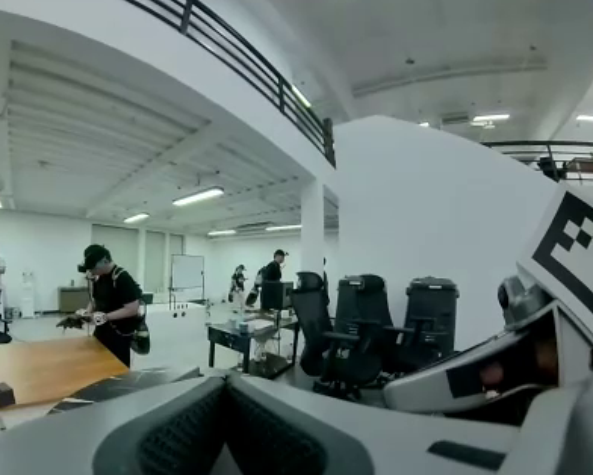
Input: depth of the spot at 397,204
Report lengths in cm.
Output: Somewhere near 375.3 cm.
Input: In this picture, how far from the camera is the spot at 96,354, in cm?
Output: Estimated at 111.8 cm.
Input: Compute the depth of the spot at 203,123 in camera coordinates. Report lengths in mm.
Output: About 2161 mm.
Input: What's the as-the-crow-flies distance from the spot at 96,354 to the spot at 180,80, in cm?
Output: About 211.1 cm, straight-line.
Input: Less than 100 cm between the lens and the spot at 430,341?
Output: No
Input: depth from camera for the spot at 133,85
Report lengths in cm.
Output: The spot at 133,85 sits about 141.4 cm away.
